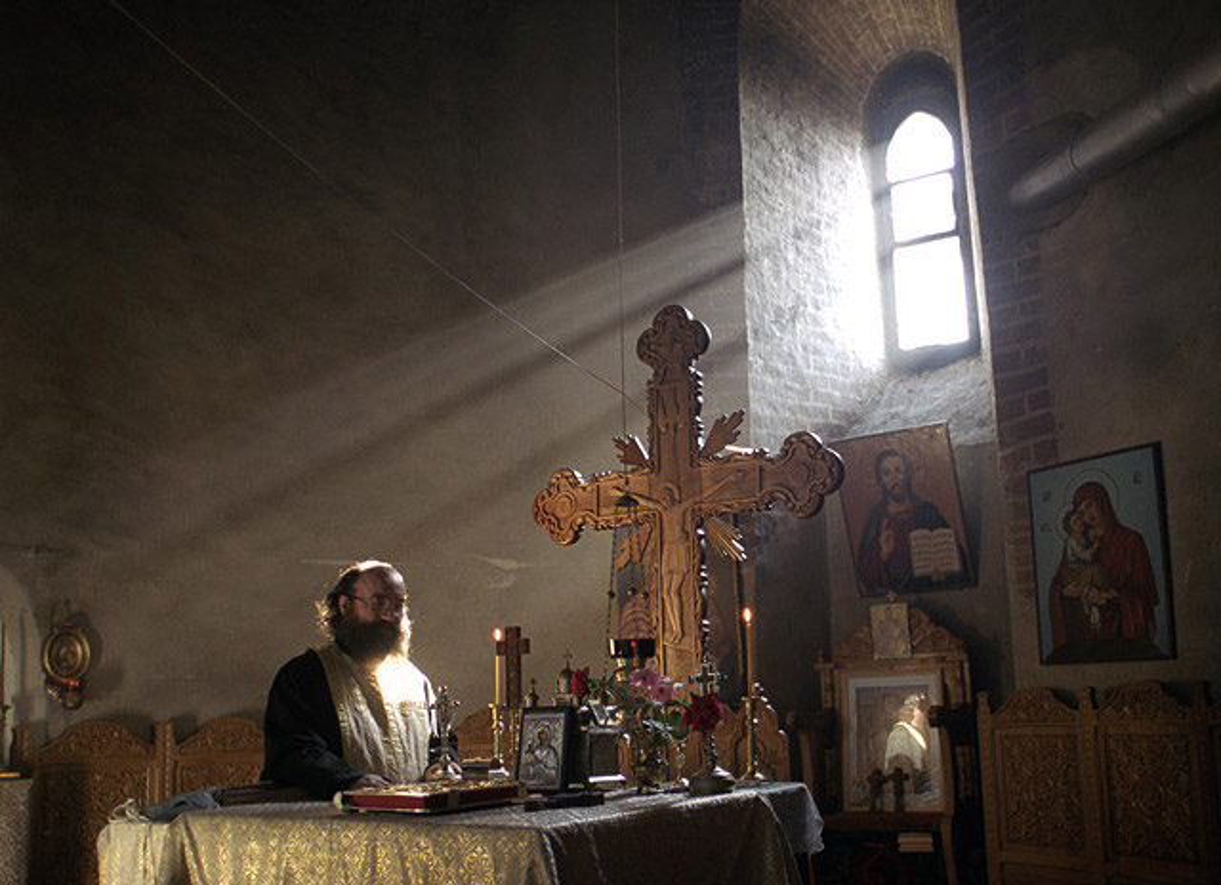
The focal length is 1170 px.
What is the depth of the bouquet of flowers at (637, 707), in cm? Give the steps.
Endpoints: (574, 695), (685, 695)
Real size ≈ 36.9 cm
Apparent size = 685 - 574 = 111 px
Distance = focal length · real size / apparent size = 1170 · 36.9 / 111 = 388.9 cm
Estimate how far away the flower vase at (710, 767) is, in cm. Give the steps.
Endpoints: (711, 732), (711, 795)
Real size ≈ 20.2 cm
Apparent size = 795 - 732 = 63 px
Distance = focal length · real size / apparent size = 1170 · 20.2 / 63 = 375.1 cm
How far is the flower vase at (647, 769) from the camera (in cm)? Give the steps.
Endpoints: (651, 745), (651, 794)
Real size ≈ 15.9 cm
Apparent size = 794 - 745 = 49 px
Distance = focal length · real size / apparent size = 1170 · 15.9 / 49 = 379.7 cm
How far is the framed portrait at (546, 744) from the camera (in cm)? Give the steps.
Endpoints: (546, 706), (546, 791)
Real size ≈ 25.6 cm
Apparent size = 791 - 706 = 85 px
Distance = focal length · real size / apparent size = 1170 · 25.6 / 85 = 352.4 cm
